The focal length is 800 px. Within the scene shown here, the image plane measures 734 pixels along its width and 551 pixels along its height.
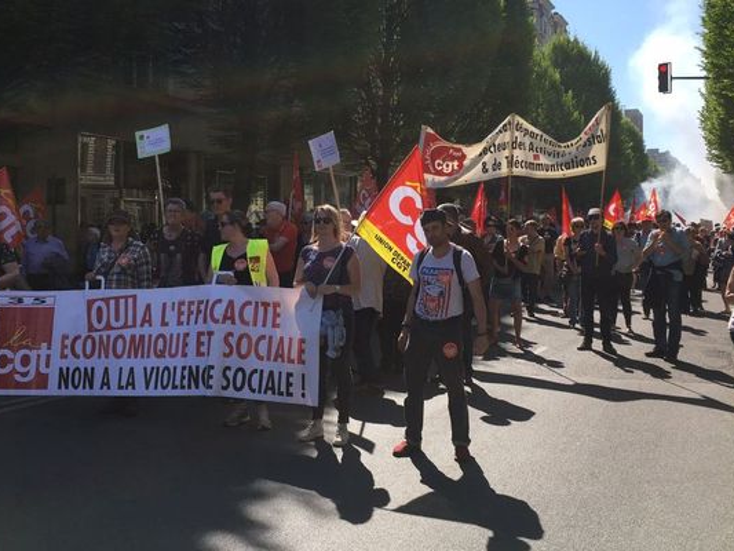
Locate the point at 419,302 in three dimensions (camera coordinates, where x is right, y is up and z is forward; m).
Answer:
(0.37, -0.19, 5.69)

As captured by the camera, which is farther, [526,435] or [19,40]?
[19,40]

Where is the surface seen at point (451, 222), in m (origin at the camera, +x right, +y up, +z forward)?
(0.78, 0.49, 7.37)

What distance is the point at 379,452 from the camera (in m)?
5.82

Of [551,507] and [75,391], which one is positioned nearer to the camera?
[551,507]

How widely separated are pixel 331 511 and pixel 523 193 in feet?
145

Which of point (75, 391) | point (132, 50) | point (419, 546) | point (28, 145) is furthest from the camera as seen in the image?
point (28, 145)

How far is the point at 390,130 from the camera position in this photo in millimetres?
25292

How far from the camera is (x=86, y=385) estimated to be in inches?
256

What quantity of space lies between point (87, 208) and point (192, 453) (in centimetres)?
1565

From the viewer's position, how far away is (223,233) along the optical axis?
20.8 ft

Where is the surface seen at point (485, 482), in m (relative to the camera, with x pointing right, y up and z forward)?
(0.76, -1.33, 5.12)

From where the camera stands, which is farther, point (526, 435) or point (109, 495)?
point (526, 435)

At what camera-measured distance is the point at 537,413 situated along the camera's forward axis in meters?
7.07

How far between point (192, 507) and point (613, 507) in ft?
7.99

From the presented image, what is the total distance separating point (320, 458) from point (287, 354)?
87cm

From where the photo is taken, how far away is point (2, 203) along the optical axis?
367 inches

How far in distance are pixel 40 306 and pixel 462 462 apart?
375 centimetres

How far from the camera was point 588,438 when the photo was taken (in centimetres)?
621

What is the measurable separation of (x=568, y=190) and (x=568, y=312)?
36.9 metres

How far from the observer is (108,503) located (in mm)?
4602

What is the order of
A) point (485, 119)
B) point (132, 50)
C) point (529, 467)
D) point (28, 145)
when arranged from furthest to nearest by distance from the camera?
point (485, 119) → point (28, 145) → point (132, 50) → point (529, 467)

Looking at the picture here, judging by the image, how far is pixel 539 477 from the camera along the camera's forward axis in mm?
5241
